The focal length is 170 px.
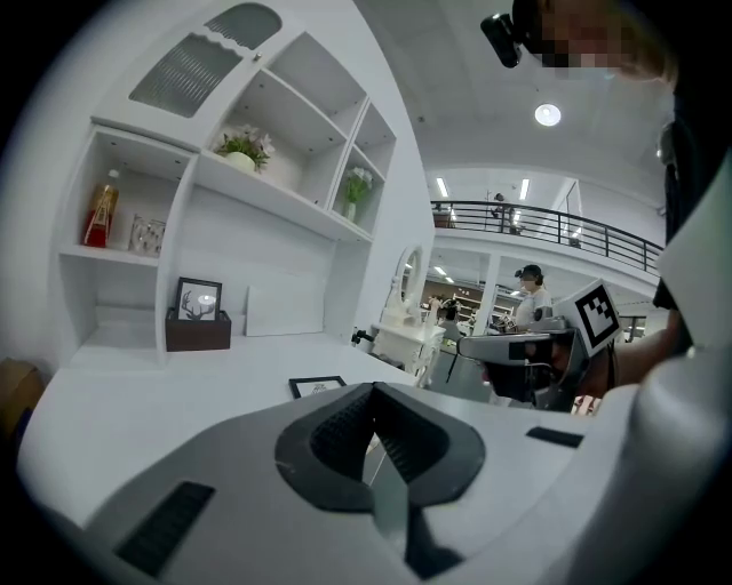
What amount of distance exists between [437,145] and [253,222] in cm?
496.0

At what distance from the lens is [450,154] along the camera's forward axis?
11.380ft

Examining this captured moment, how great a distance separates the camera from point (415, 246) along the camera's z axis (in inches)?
66.56

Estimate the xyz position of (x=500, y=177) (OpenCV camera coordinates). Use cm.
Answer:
(342.5, -308.6, 334.9)

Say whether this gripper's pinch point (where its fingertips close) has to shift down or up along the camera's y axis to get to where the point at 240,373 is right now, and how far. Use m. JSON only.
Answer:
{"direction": "down", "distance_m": 0.155}

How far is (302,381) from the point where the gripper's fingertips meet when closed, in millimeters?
406

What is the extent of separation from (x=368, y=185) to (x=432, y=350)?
4.314 feet

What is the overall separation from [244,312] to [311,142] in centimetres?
74.3

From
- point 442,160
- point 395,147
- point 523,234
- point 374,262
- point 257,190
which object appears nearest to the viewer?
point 257,190

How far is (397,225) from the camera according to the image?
4.661 ft

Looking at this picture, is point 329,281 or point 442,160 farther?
point 442,160

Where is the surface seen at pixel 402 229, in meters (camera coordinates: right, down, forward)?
(0.297, -0.603, 1.497)

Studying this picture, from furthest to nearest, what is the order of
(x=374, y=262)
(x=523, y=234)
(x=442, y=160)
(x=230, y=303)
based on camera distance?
(x=442, y=160)
(x=523, y=234)
(x=374, y=262)
(x=230, y=303)

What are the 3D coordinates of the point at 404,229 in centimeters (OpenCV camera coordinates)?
(32.5, -61.7, 153.0)

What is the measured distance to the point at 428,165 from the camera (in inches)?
152.91

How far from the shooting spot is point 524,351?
5.39 inches

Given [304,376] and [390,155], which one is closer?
[304,376]

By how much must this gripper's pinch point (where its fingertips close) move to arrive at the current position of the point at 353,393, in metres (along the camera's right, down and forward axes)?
(-0.017, 0.006, -0.015)

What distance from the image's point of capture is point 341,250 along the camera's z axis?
896mm

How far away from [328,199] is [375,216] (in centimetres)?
28.7

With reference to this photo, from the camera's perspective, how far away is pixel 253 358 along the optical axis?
0.466 meters

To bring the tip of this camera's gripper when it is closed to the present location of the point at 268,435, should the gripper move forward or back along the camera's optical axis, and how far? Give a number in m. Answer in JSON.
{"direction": "back", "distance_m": 0.059}

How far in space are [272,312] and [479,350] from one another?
0.747 metres

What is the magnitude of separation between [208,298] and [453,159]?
544.3 centimetres

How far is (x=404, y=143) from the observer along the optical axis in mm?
1225

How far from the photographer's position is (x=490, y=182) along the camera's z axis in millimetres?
3552
